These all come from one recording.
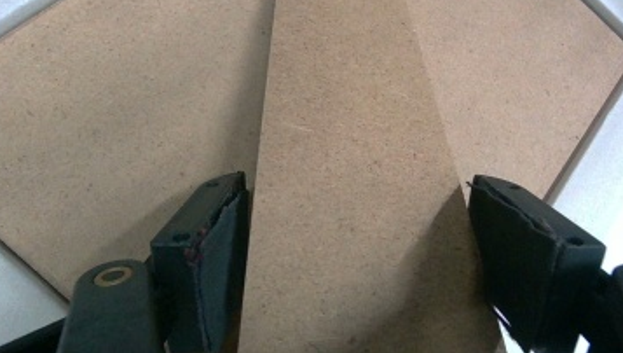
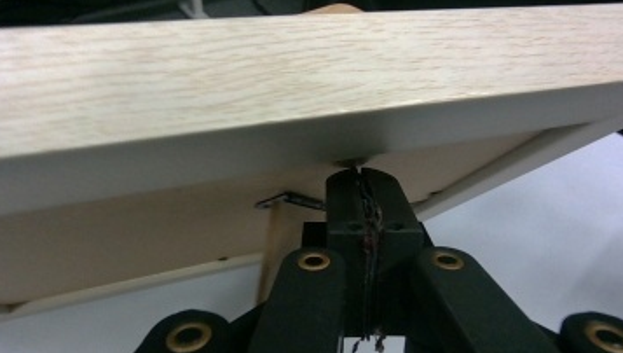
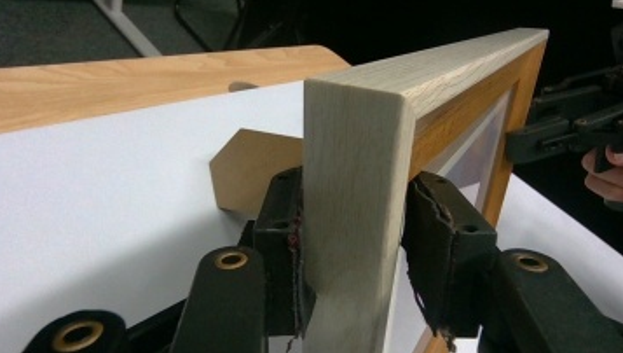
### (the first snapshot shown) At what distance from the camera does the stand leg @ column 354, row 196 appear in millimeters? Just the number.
98

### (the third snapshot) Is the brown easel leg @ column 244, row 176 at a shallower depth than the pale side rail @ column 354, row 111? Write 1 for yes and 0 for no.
0

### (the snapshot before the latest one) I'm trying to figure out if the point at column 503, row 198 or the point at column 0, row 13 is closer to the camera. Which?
point at column 503, row 198

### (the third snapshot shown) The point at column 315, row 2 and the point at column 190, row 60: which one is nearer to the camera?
point at column 190, row 60

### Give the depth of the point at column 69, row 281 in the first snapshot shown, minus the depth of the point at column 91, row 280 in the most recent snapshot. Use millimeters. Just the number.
-117

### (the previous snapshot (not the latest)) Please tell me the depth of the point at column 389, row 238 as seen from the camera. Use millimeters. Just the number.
78

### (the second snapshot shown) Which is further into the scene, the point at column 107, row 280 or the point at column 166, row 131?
point at column 107, row 280

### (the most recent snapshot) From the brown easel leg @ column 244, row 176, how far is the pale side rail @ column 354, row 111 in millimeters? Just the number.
195

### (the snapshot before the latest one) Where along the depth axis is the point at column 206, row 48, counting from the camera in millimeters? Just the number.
69

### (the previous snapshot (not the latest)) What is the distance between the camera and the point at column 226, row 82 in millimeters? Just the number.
68

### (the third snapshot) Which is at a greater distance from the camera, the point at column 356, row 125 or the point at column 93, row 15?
point at column 93, row 15

